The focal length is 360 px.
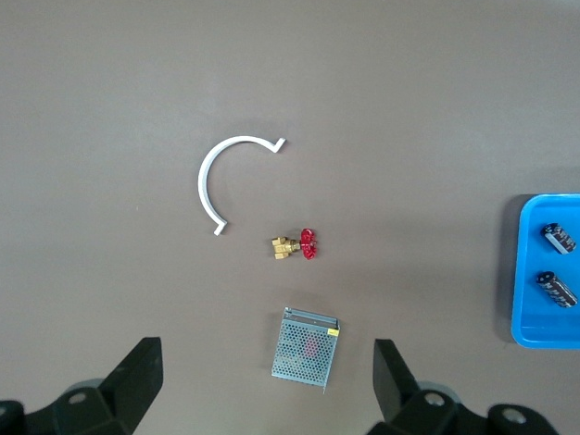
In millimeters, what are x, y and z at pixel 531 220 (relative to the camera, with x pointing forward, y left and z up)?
(602, -408, -6)

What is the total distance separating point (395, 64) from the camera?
1.933 feet

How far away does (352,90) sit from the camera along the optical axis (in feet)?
1.962

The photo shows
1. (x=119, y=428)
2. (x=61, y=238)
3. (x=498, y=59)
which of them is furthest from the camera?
(x=61, y=238)

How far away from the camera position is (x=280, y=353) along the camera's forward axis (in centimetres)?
63.1

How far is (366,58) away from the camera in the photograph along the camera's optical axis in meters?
0.591

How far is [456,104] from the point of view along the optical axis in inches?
23.28

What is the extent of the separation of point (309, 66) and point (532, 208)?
42.9 centimetres

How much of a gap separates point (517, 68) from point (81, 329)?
90.1 centimetres

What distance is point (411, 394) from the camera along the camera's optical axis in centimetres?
11.2

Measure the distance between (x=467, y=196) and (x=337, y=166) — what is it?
0.744ft

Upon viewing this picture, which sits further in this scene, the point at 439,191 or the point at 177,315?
the point at 177,315

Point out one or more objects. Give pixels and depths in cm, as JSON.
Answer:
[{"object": "tray", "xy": [529, 266], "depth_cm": 61.2}]

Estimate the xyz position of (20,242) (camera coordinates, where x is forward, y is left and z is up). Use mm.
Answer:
(666, 504, -46)

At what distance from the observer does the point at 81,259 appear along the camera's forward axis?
664 millimetres

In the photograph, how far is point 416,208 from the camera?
616 mm

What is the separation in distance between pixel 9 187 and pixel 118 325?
322mm

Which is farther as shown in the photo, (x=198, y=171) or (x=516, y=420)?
(x=198, y=171)
